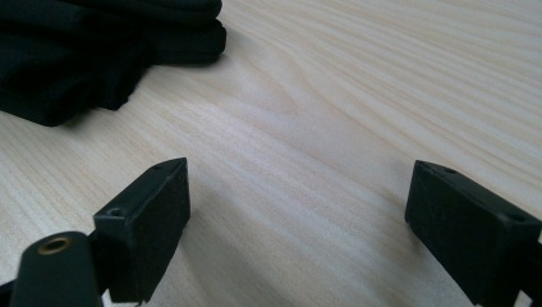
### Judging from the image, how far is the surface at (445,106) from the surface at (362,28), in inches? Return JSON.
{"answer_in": 2.4}

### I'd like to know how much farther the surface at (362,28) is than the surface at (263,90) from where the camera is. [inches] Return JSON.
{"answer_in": 0.8}

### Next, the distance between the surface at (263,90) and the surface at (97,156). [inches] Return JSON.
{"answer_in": 3.1}

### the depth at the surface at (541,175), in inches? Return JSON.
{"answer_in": 4.4}

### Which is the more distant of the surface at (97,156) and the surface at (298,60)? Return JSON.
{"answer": "surface at (298,60)"}

